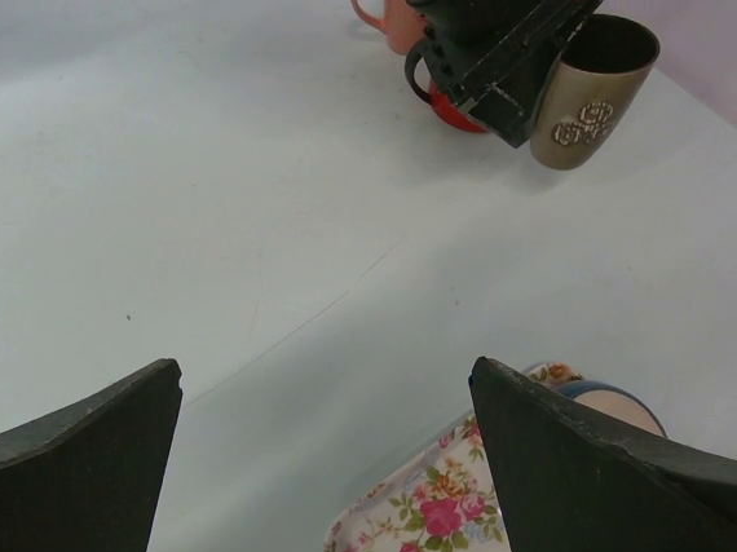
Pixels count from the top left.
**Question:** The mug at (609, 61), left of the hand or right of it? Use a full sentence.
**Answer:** To reach the mug at (609, 61), the hand has to go right.

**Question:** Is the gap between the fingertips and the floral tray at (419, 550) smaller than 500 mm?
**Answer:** yes

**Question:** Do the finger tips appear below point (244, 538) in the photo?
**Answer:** No.

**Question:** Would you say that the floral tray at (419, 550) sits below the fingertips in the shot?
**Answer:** Yes.

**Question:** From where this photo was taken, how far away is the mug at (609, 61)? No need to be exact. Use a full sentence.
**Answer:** Relative to the camera, the mug at (609, 61) sits at a depth of 338 mm.

